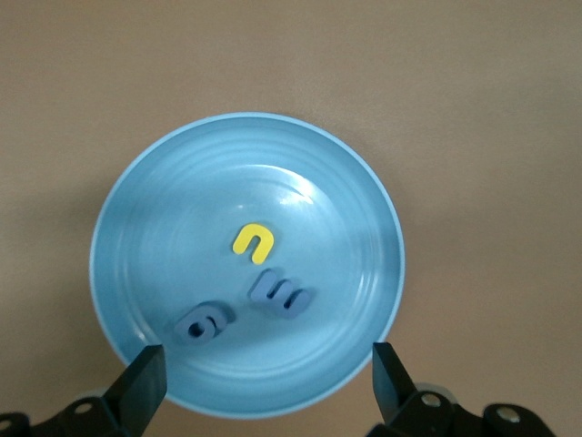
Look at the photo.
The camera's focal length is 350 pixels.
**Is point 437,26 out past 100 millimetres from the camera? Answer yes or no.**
Yes

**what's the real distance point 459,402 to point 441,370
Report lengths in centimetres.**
It comes to 3.3 centimetres.

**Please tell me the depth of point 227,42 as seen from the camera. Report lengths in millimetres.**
Close to 228 millimetres.

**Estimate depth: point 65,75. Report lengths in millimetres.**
Maybe 219 millimetres.

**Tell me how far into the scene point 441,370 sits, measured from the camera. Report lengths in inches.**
10.7 inches.

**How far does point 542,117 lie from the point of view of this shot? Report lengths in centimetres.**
Depth: 25.8 centimetres.

